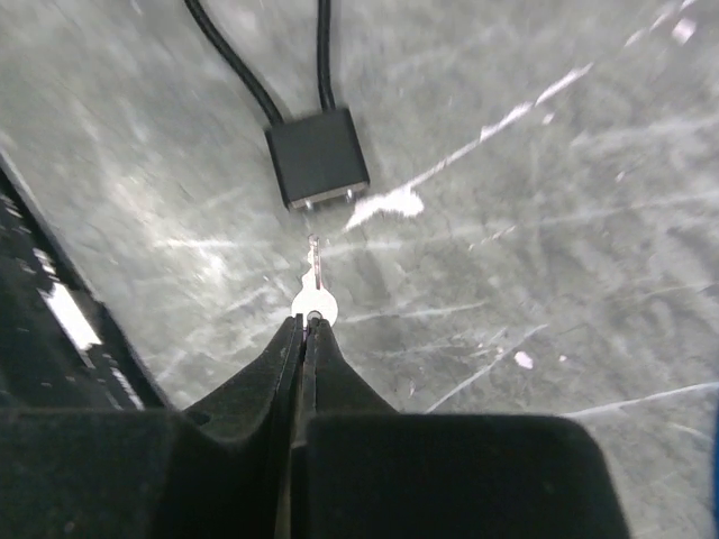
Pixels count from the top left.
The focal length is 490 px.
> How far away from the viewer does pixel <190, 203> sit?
0.197 m
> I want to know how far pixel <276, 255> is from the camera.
0.199 m
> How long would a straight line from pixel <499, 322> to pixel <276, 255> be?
0.094 m
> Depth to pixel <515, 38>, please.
0.196 m
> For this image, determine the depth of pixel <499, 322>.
0.201 m
